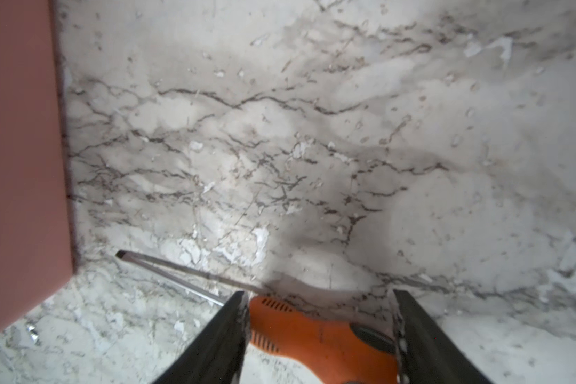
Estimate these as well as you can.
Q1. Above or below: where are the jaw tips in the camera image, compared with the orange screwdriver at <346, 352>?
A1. The jaw tips appear above the orange screwdriver at <346, 352> in the camera image.

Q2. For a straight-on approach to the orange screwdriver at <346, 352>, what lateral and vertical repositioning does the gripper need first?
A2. About 1 cm right and 0 cm down.

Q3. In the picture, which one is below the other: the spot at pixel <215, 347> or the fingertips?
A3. The spot at pixel <215, 347> appears below the fingertips in the picture.

